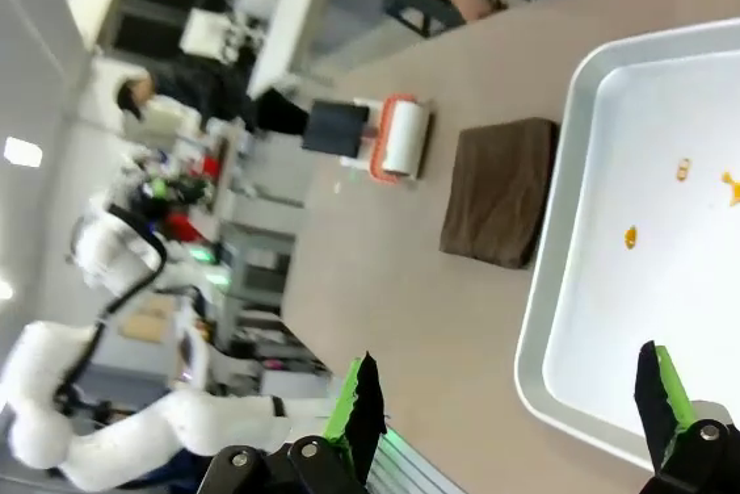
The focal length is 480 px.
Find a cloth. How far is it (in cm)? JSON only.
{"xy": [503, 162], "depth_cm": 52.8}
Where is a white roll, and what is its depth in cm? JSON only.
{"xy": [410, 120], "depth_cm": 66.6}
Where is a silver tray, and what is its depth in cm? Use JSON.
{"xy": [732, 287], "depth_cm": 29.6}
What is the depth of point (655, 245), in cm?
36.1
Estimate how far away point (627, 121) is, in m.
0.41
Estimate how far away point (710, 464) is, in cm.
6.9
